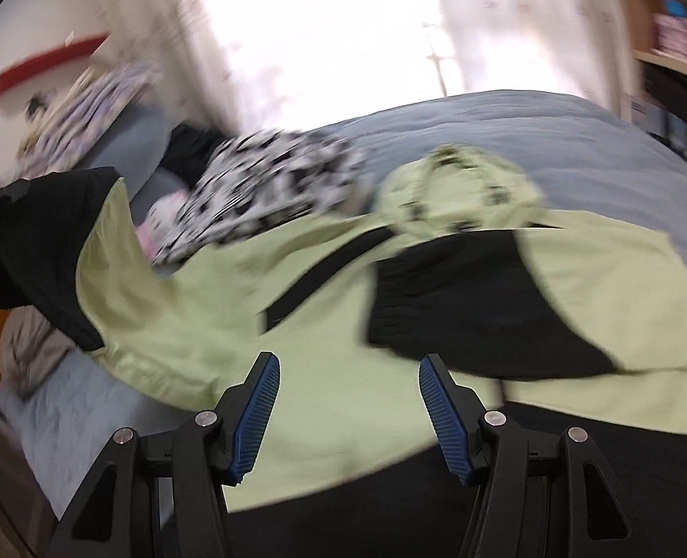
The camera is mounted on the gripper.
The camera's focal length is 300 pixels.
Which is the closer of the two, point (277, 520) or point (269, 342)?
Point (277, 520).
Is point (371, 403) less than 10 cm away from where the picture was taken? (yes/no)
No.
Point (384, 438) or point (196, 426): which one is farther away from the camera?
Point (384, 438).
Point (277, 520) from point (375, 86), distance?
About 175.7 cm.
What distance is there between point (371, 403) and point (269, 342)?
About 17.3 cm.
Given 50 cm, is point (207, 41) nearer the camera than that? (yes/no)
No.
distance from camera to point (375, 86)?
About 140.2 cm.
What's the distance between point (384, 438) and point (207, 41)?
About 196.4 cm.
